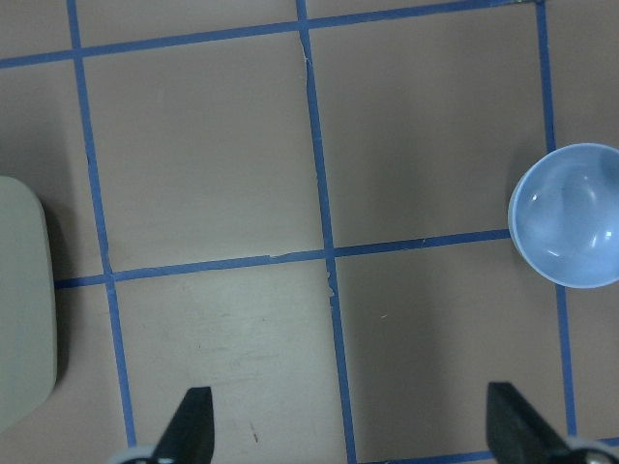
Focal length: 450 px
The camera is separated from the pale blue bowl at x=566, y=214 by 465 mm.
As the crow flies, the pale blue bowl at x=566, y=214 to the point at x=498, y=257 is 81 mm.
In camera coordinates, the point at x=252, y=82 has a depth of 469 mm.
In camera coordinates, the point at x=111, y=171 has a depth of 477 mm.
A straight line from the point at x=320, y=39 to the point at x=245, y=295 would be 281 mm long.
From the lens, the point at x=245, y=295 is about 483 mm away.
